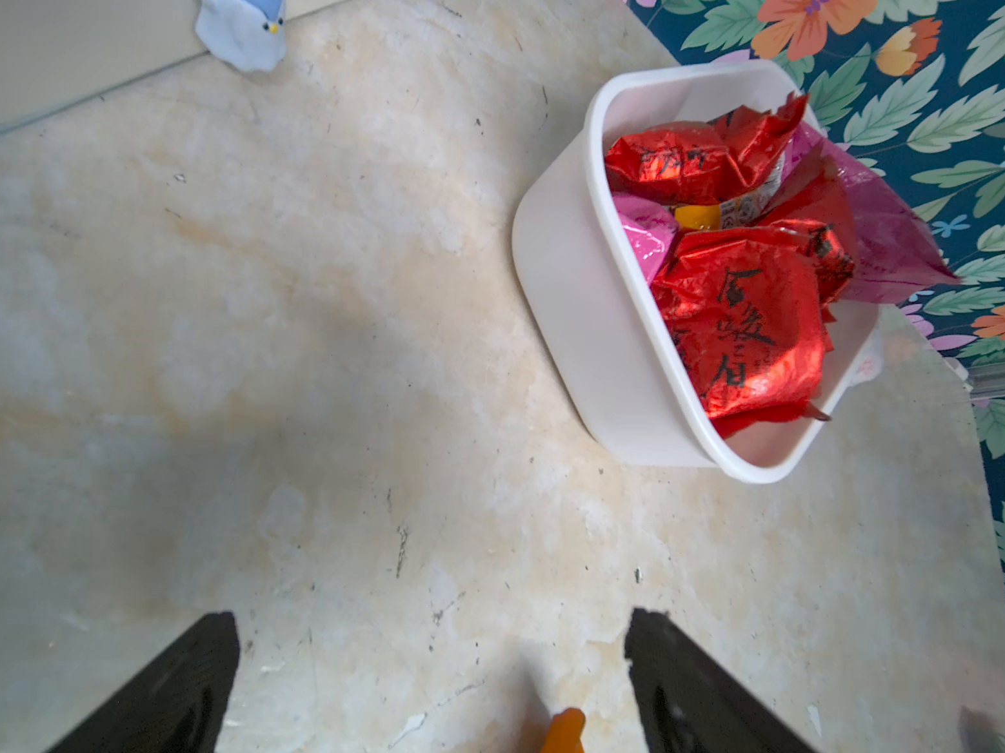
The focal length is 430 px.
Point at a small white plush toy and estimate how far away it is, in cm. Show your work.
Location: (239, 28)
Opposite edges: (198, 36), (284, 36)
Size in the image = 284 - 198 = 86 px
True size: about 2.8 cm
Depth = focal length * true size / size in the image = 430 * 2.8 / 86 = 14.0 cm
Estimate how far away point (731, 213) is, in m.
0.190
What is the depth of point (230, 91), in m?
0.162
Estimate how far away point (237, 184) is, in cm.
15.6
